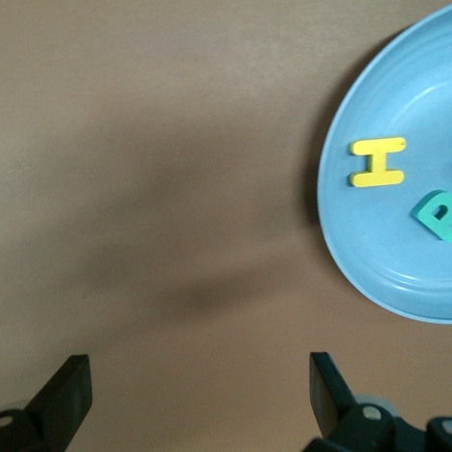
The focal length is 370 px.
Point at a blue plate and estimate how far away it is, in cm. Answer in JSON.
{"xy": [377, 280], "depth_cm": 24.9}
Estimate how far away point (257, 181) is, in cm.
24.2
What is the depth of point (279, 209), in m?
0.248
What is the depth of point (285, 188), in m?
0.243
